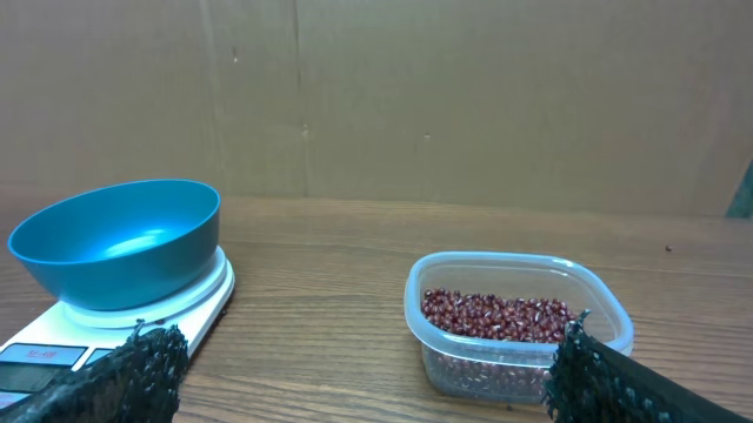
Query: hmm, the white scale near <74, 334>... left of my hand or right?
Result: left
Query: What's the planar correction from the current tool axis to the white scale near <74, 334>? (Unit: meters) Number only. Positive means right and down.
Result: (-0.254, 0.158)
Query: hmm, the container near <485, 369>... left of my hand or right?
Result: right
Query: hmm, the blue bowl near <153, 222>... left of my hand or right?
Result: left
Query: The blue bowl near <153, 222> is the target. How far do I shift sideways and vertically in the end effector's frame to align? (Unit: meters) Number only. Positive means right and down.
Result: (-0.248, 0.118)
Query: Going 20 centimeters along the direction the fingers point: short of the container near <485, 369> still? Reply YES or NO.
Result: NO.
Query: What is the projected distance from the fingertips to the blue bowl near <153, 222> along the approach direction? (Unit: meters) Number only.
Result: 0.307
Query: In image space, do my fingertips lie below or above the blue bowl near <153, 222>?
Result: Below.
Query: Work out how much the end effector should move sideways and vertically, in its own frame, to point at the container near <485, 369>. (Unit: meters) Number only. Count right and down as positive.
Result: (0.076, 0.137)
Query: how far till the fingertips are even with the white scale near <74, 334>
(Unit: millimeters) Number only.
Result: 174
